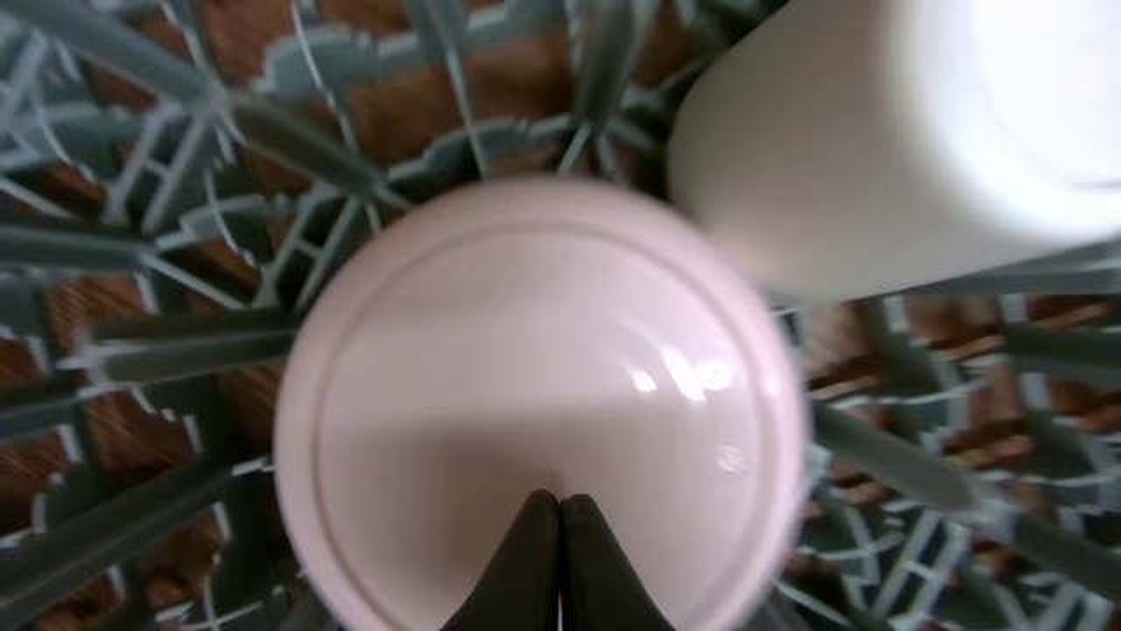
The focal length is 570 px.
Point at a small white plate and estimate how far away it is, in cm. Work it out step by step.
Location: (543, 349)
Edge pixels: (279, 405), (801, 403)
Span in the image = √((801 − 279)² + (405 − 403)²) = 522 px
True span ≈ 9.2 cm
Depth = focal length × true span ÷ span in the image = 570 × 9.2 ÷ 522 = 10.0 cm
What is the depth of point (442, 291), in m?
0.10
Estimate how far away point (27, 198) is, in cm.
17.2
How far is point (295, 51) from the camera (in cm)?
16.3
